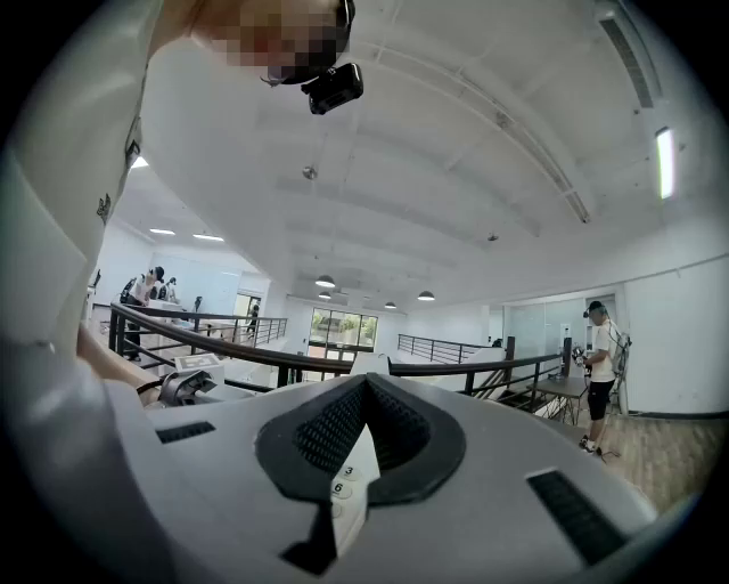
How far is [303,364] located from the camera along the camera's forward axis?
92.1 centimetres

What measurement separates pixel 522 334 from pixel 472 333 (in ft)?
5.576

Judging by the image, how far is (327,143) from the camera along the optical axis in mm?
2041

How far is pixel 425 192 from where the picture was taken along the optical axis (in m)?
2.809

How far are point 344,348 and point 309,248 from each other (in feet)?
14.751

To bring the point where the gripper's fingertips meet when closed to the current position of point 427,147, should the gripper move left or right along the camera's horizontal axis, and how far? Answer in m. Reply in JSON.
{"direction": "right", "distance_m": 0.886}

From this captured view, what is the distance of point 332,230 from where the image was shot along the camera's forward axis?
4451 millimetres

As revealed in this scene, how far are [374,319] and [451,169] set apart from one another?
653.5cm

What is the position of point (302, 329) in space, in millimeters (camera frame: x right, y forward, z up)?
(-2754, 7207, -1659)

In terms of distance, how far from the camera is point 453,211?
10.310ft

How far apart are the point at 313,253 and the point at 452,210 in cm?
433.9

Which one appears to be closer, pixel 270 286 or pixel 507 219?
pixel 507 219

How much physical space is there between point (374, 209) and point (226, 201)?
286.8cm

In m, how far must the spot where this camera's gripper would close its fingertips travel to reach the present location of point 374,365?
0.698

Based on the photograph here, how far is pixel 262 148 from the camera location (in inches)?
82.27

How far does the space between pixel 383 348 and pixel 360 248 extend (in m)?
4.673

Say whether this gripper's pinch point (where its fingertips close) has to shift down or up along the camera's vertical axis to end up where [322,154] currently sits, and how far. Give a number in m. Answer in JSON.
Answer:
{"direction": "up", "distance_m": 2.218}

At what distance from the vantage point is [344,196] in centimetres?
324.3

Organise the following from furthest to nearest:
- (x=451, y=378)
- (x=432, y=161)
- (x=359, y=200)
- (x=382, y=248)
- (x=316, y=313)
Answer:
(x=316, y=313) > (x=382, y=248) > (x=359, y=200) > (x=451, y=378) > (x=432, y=161)

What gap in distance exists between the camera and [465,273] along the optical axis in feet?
17.109

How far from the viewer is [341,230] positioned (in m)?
4.458

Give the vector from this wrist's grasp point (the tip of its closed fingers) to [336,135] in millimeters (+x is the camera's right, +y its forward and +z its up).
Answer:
(-393, 1796, 2239)

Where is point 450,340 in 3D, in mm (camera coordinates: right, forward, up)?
(2959, 5488, -1706)

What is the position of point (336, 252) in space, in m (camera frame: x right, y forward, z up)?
(-0.920, 5.415, 1.245)

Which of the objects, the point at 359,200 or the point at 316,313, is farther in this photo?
the point at 316,313

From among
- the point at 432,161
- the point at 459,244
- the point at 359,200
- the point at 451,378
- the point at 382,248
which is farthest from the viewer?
the point at 382,248

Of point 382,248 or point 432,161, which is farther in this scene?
point 382,248
